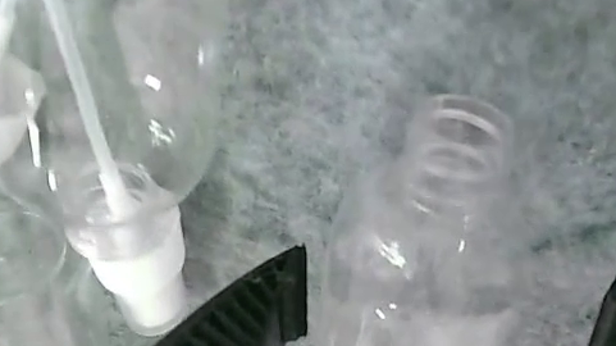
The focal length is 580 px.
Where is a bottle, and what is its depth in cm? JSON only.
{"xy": [415, 319], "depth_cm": 15.0}
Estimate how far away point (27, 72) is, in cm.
12.8
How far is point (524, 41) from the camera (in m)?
0.110
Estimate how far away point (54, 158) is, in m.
0.142
